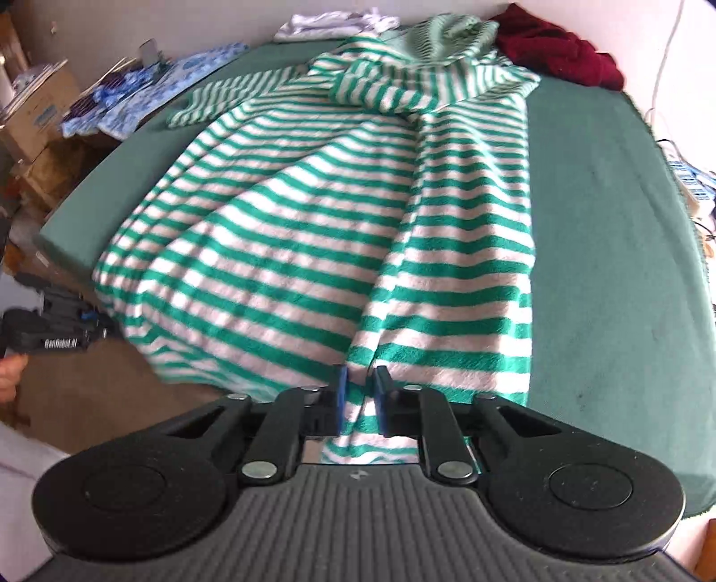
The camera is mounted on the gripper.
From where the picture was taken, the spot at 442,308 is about 7 in away.
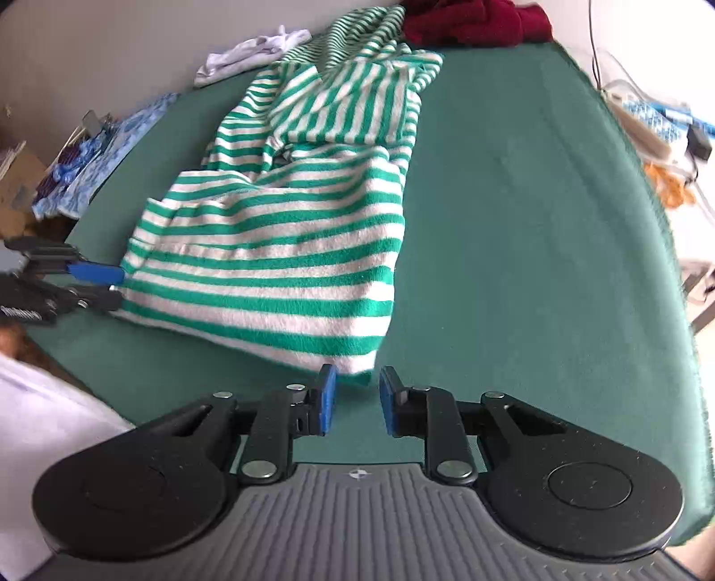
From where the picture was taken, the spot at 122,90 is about 26 in away.
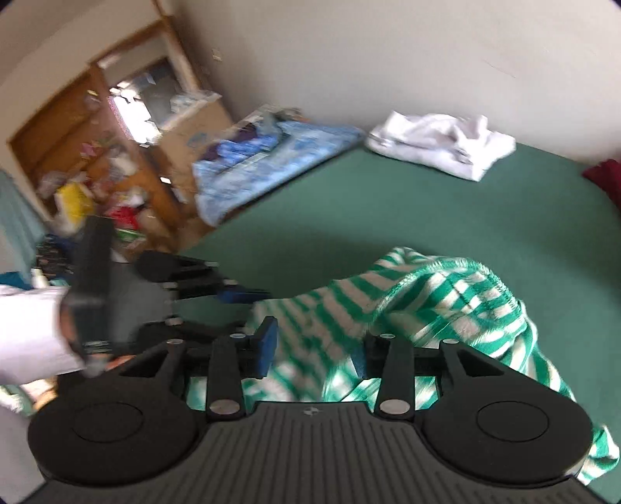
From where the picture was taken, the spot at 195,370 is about 3 in away.
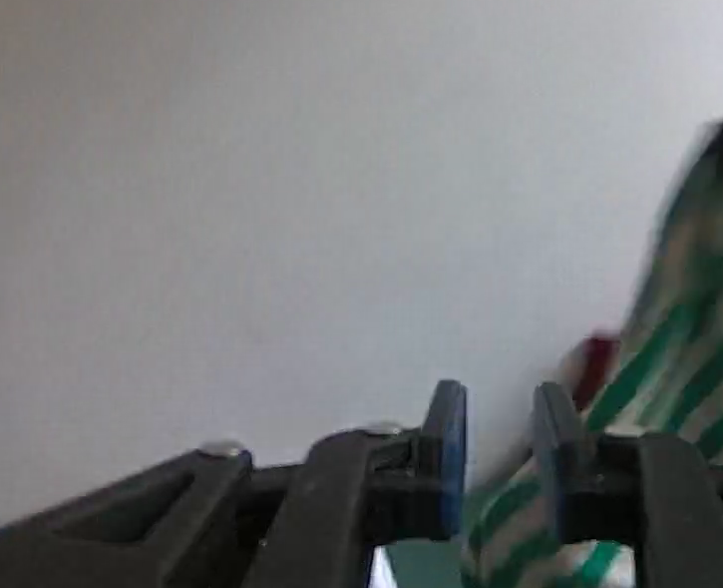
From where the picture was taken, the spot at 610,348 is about 26 in away.
